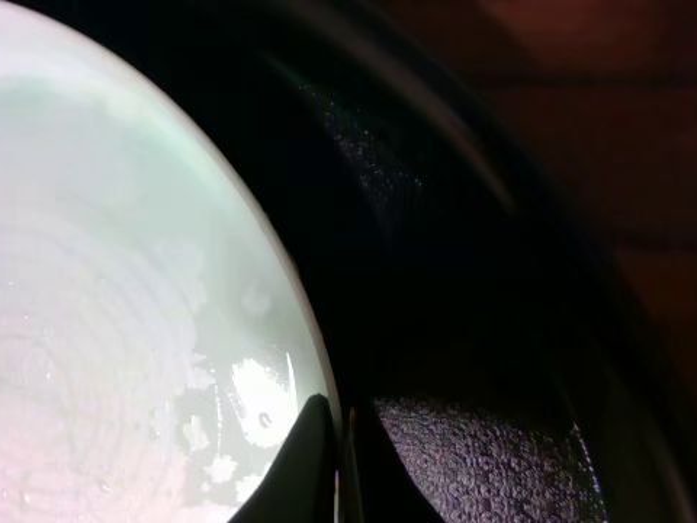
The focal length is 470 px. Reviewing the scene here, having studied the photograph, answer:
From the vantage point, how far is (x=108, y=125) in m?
0.108

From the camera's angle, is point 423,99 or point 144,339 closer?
point 423,99

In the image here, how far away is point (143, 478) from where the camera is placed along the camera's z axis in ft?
0.403

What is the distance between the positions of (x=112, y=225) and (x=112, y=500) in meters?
0.076

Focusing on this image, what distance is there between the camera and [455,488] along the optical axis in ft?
0.343

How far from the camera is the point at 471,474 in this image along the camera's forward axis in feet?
0.340

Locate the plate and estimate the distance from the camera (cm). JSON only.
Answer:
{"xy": [60, 291], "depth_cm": 11.8}

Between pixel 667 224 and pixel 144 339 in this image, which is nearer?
pixel 667 224

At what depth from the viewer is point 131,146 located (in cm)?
10.7

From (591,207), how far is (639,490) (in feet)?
0.192

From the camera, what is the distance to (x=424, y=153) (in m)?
0.096

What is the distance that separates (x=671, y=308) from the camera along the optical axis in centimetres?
9.3

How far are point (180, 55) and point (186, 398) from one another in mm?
81

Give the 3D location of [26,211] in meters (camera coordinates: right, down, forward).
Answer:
(-0.082, -0.013, 0.116)

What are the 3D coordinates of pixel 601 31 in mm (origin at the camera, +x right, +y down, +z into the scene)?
(47, -43, 88)

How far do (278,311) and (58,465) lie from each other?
0.082 meters

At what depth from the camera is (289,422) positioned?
0.364ft
